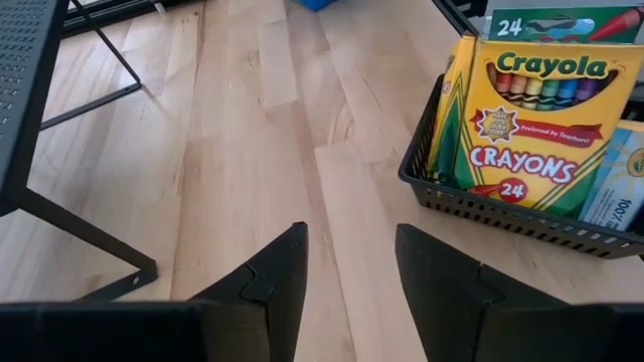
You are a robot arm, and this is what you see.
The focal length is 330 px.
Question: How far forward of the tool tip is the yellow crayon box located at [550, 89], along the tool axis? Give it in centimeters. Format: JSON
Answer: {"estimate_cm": 8.2}

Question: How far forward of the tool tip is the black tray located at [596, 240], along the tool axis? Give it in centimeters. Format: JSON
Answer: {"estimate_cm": 7.1}

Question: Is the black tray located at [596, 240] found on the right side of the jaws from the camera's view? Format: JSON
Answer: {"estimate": true}

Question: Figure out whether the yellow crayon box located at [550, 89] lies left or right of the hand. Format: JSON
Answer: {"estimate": "right"}

